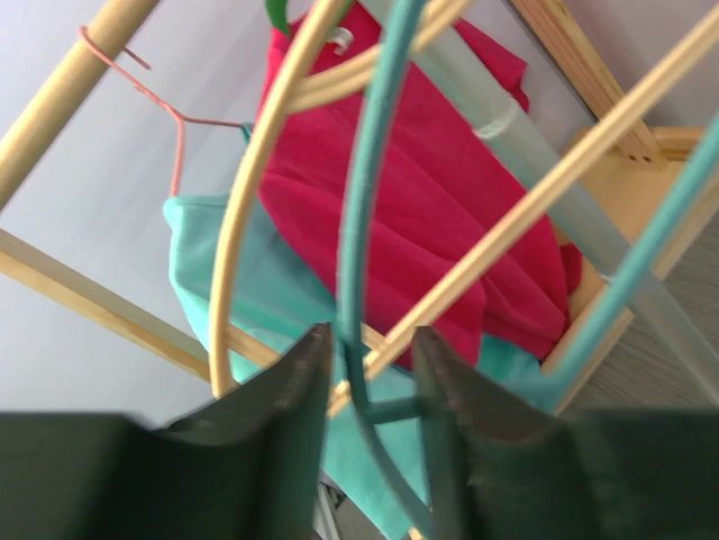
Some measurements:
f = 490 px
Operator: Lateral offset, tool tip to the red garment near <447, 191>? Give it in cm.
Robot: right: 6.9
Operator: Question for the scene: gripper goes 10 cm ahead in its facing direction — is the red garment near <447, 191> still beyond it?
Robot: Yes.
